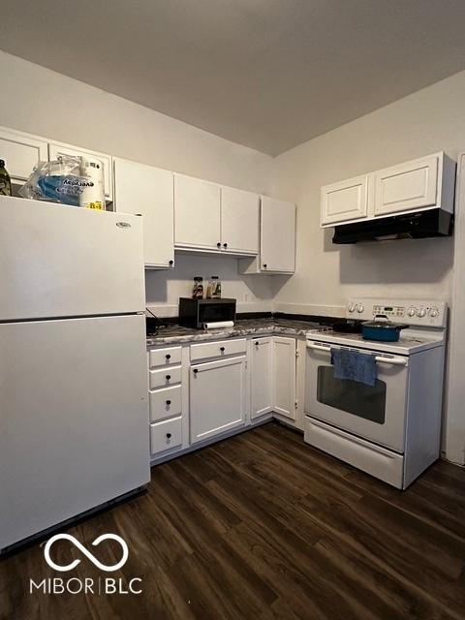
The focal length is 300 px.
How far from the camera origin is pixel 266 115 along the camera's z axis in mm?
2523

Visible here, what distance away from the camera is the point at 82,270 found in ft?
4.89

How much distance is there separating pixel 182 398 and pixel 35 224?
1.36m

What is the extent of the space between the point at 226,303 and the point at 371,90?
1.89 metres

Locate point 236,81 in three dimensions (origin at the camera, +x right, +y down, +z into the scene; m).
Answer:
(0.03, -1.59, 2.10)

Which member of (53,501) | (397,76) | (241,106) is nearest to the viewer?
(53,501)

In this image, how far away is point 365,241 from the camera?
2338 millimetres

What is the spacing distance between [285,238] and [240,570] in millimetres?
2550

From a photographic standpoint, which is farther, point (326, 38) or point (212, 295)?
point (212, 295)

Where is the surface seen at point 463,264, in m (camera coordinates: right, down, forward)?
(1.52, -0.30, 1.99)

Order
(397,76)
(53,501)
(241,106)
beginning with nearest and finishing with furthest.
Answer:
(53,501)
(397,76)
(241,106)

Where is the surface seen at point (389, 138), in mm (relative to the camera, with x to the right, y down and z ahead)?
(1228, -1341, 2355)

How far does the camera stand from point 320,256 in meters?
2.89

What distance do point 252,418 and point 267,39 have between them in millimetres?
2581

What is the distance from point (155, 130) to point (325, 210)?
1.54 m

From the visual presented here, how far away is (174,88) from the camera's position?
7.16 feet

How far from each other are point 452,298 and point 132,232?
2099 millimetres

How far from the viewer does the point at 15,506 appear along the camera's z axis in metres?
1.37

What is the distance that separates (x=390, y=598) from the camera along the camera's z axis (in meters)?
1.19

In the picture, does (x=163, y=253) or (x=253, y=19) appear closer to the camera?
(x=253, y=19)

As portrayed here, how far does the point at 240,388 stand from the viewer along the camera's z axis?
242cm

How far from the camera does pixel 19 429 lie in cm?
137

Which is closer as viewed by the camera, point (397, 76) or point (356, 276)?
point (397, 76)
